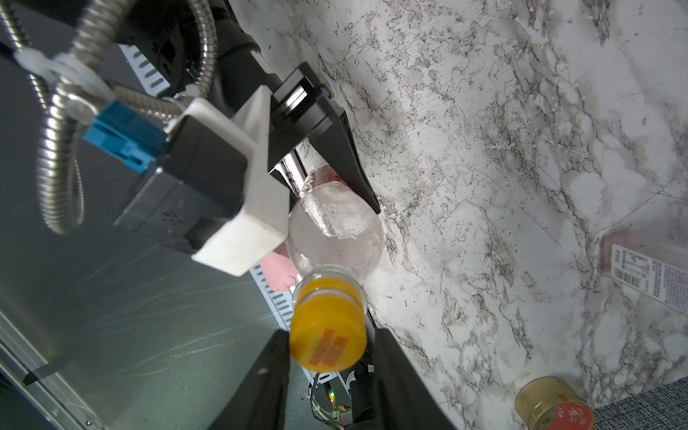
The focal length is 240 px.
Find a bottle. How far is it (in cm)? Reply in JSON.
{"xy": [335, 293], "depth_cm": 8.6}
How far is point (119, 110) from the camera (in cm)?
7.0
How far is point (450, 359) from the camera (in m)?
0.393
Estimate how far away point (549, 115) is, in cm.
29.8
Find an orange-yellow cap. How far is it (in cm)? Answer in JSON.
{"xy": [328, 321], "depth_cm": 7.9}
